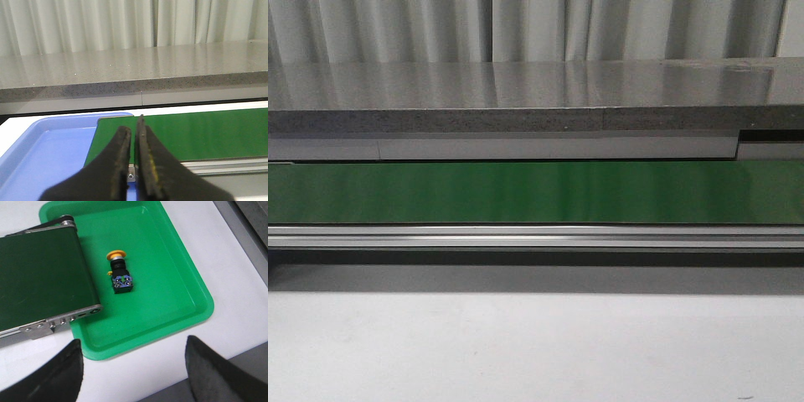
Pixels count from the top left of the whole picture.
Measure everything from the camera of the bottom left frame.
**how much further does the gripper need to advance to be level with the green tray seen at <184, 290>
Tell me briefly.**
12.0 inches or so.

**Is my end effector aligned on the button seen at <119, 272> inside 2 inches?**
Yes.

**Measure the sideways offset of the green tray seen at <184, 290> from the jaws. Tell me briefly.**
Approximately 4.0 inches to the right.

